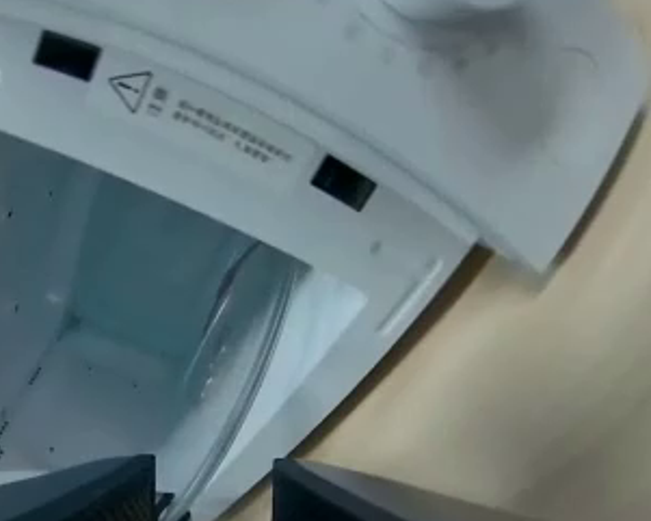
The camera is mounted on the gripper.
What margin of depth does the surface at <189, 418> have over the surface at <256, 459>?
4.4 in
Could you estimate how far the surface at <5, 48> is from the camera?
2.6 in
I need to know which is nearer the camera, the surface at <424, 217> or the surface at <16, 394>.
the surface at <424, 217>
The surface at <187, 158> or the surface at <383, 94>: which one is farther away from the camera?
the surface at <187, 158>
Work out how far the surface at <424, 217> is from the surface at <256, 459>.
6.2 in
